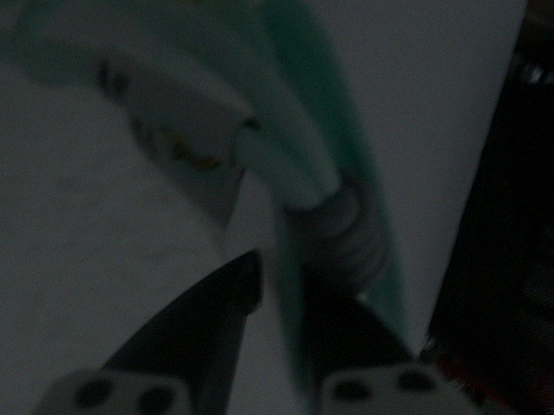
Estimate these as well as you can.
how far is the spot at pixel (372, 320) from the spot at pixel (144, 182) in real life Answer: 22.3 cm
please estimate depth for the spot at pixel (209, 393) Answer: 8.7 cm
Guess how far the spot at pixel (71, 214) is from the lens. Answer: 25.8 cm
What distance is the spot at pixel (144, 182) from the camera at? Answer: 27.9 cm
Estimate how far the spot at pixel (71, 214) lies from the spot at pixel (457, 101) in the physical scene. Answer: 42.0 cm
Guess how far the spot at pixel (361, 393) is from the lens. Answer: 7.4 cm
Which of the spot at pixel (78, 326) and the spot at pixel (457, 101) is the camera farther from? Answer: the spot at pixel (457, 101)
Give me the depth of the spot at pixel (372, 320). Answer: 9.9 cm
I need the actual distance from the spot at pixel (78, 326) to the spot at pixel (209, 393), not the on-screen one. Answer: 24.1 cm
